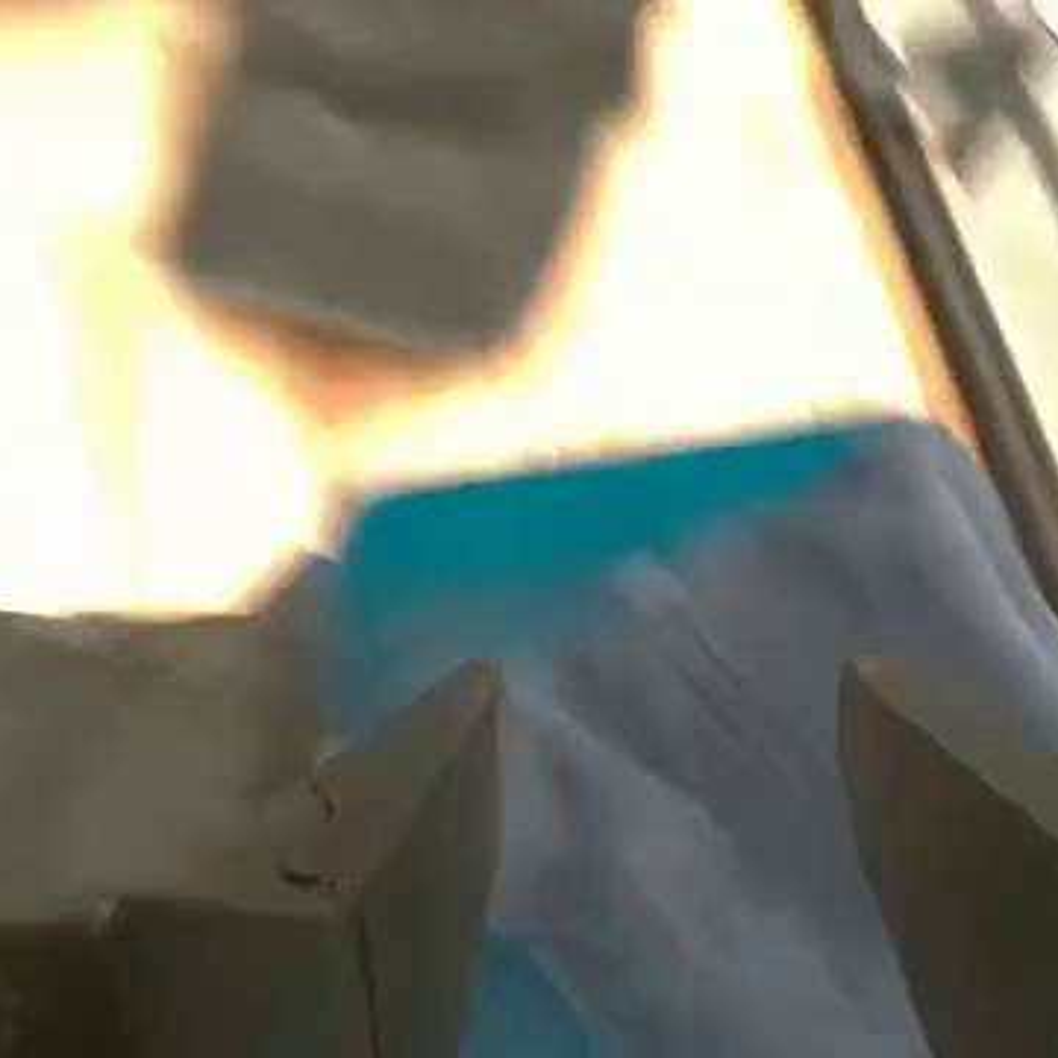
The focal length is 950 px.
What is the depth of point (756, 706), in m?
0.233
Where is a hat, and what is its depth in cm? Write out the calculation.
Pixel: (407, 116)
Edges: (219, 99), (573, 187)
Apparent span = √((573 − 219)² + (187 − 99)²) = 365 px
Real span ≈ 13.6 cm
Depth = focal length × real span ÷ apparent span = 950 × 13.6 ÷ 365 = 35.4 cm
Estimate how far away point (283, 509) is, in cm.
31.5
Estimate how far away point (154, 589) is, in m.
0.298
